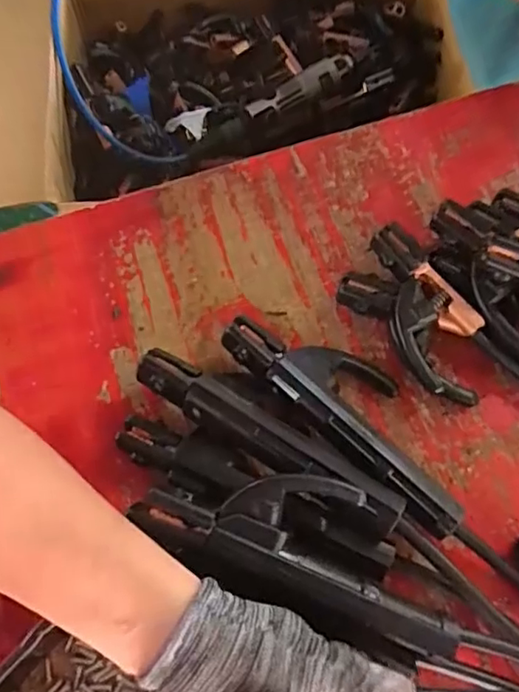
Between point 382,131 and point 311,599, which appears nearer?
point 311,599

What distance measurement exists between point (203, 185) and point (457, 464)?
0.304m

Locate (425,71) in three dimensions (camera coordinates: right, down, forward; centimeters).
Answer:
(20.5, -33.9, 71.5)

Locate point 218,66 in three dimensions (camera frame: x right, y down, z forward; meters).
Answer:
(-0.056, -0.378, 0.783)

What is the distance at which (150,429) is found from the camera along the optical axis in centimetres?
41.6

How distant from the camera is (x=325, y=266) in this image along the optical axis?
1.576ft

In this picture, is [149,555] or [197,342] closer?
[149,555]

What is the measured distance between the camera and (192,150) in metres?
0.723

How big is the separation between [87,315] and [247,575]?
0.235 m

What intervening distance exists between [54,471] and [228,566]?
116mm

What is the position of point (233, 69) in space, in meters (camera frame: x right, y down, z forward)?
(-0.034, -0.370, 0.772)

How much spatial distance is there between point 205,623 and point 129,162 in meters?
0.565

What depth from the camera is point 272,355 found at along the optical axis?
411mm

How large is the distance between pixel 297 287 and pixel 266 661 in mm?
270

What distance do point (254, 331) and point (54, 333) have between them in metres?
0.166

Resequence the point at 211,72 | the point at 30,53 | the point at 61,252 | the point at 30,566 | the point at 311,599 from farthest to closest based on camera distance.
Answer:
the point at 211,72 > the point at 30,53 > the point at 61,252 > the point at 311,599 > the point at 30,566

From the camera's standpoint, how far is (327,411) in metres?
0.401

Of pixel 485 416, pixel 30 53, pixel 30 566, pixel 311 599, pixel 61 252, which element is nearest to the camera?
pixel 30 566

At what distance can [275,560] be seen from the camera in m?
0.353

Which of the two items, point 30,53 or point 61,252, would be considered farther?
point 30,53

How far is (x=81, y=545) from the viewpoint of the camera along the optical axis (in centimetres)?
31.2

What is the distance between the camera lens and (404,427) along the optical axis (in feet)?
1.432

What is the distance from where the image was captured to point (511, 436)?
0.435 meters
